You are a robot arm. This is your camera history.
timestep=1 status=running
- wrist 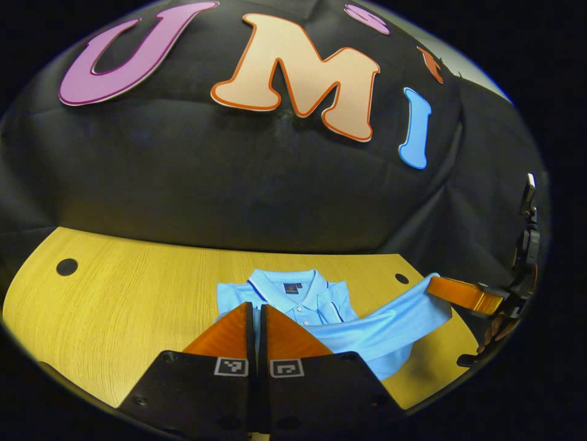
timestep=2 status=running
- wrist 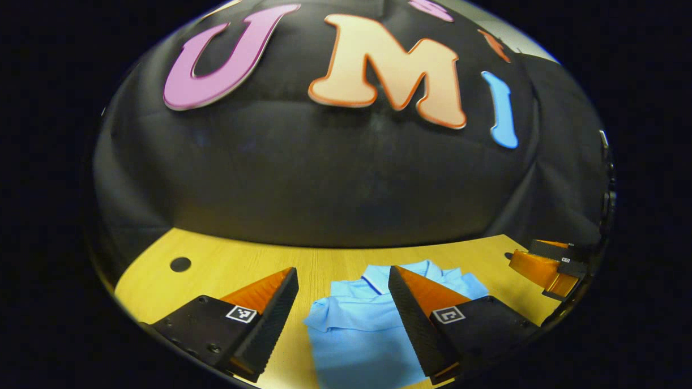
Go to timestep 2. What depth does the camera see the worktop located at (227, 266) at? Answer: 259 mm
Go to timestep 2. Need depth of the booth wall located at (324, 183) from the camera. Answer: 321 mm
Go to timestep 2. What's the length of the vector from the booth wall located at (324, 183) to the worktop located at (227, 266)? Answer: 260 mm
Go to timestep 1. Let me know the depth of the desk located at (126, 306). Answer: 179 mm
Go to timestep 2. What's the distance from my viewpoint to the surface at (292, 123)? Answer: 271 mm
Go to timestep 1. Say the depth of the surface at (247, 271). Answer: 370 mm
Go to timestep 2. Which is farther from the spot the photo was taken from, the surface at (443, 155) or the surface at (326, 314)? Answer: the surface at (443, 155)
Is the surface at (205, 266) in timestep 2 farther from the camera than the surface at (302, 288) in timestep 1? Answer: nope
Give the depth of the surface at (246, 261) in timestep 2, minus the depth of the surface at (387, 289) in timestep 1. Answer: -136 mm
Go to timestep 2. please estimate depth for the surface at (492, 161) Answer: 349 mm
